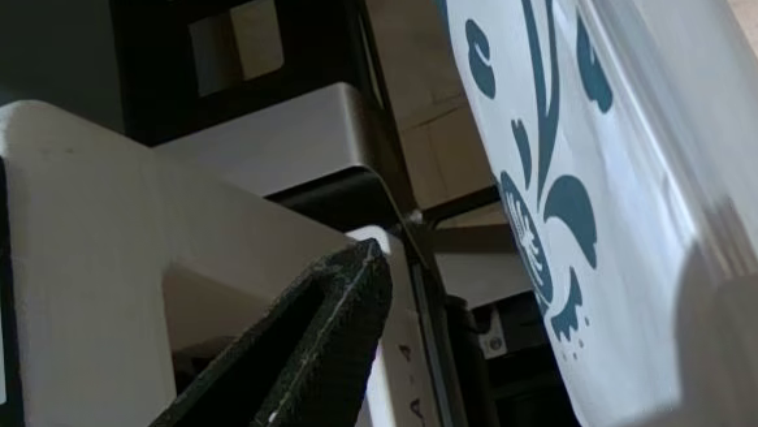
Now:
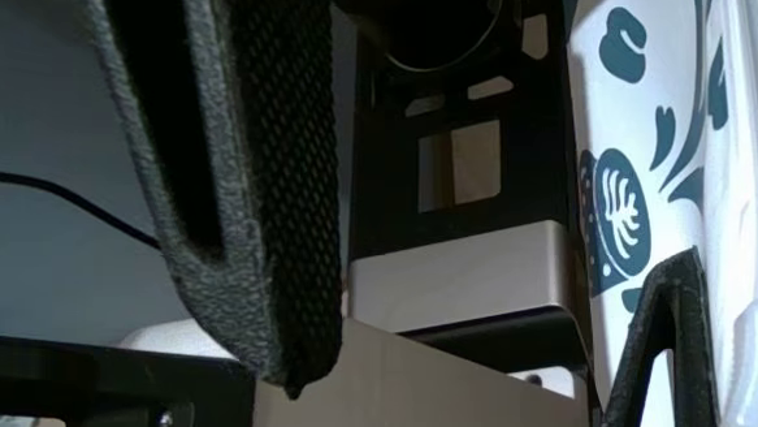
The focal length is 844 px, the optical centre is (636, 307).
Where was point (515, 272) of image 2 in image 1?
[315, 141]
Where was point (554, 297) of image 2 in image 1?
[356, 158]
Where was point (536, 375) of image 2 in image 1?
[348, 238]
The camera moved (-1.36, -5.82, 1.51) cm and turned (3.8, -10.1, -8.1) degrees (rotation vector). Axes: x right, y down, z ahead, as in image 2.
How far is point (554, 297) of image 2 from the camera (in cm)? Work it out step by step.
Match in image 1: (356, 158)
Lens distortion: small
With the camera's turn undone = (356, 158) rotated by (-3.8, 10.1, 8.1) degrees = (534, 194)
Parallax in y = 194 − 297 = -103 px
Pixels from centre = 194 − 307 = -113 px
Depth = (focal length × move down − pixels from centre × move ahead) ÷ parallax = (844 × (-5.82) − (-113) × 1.51) ÷ (-103) = (-4912.08 − (-170.63)) ÷ (-103) = -4741.45 ÷ (-103) = 46.0 cm
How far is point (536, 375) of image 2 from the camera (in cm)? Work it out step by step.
Match in image 1: (348, 238)
Lens distortion: small
With the camera's turn undone = (348, 238) rotated by (-3.8, 10.1, 8.1) degrees = (515, 268)
Parallax in y = 268 − 375 = -107 px
Pixels from centre = 268 − 307 = -39 px
Depth = (focal length × move down − pixels from centre × move ahead) ÷ parallax = (844 × (-5.82) − (-39) × 1.51) ÷ (-107) = (-4912.08 − (-58.89)) ÷ (-107) = -4853.19 ÷ (-107) = 45.4 cm
